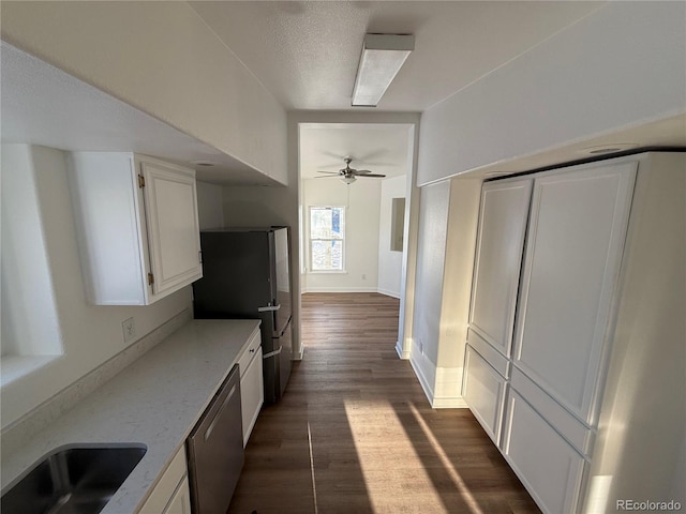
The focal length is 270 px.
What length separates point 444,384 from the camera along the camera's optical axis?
256cm

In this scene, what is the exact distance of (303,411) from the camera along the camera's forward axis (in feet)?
8.18

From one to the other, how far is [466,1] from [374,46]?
1.39ft

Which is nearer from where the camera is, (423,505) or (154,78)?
(154,78)

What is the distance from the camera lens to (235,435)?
5.58 ft

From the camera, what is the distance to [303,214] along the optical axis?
6062 millimetres

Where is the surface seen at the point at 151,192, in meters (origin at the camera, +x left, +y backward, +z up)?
(0.95, -1.36, 0.32)

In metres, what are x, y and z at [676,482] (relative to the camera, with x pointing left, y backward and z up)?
(-1.57, -1.28, -1.06)

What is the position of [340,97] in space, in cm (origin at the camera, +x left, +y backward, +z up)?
(2, -230, 135)

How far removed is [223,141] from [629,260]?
6.16 ft

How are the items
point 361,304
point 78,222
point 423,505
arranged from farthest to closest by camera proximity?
point 361,304, point 423,505, point 78,222

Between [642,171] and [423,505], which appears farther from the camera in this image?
[423,505]

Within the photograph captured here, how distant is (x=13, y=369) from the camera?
113 centimetres

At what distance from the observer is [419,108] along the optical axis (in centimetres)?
269

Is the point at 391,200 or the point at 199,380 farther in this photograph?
the point at 391,200

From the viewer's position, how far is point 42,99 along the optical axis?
663 millimetres

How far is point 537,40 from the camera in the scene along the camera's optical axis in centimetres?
132

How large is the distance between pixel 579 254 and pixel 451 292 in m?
1.12

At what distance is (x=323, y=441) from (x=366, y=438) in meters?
0.35

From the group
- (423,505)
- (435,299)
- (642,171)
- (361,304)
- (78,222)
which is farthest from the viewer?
(361,304)

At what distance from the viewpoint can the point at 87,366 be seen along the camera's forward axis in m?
1.38

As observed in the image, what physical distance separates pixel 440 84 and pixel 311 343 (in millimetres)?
3294

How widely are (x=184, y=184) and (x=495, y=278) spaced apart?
7.42ft
